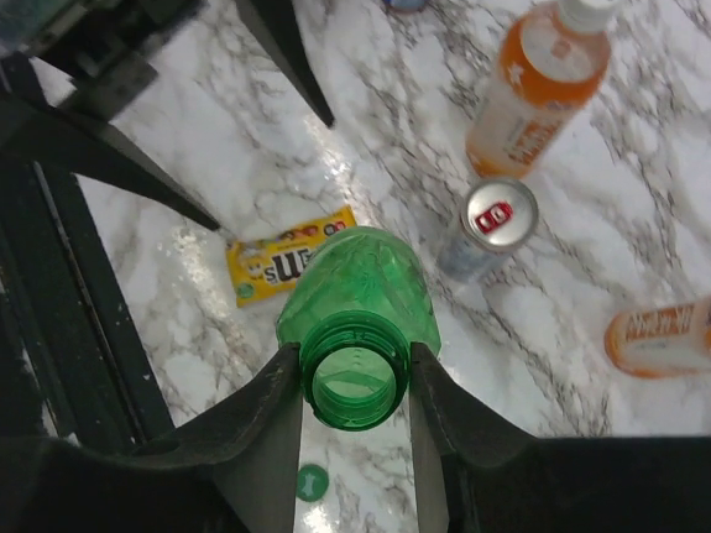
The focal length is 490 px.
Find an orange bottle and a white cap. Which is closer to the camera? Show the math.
Orange bottle: at (554, 56), depth ≈ 27.8 cm
White cap: at (585, 10), depth ≈ 24.5 cm
Compare the depths: 24.5 < 27.8
Answer: white cap
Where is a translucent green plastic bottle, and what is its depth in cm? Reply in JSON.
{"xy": [356, 309], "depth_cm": 14.5}
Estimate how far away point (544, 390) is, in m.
0.43
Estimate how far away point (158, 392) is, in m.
0.44
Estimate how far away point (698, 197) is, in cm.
45.5
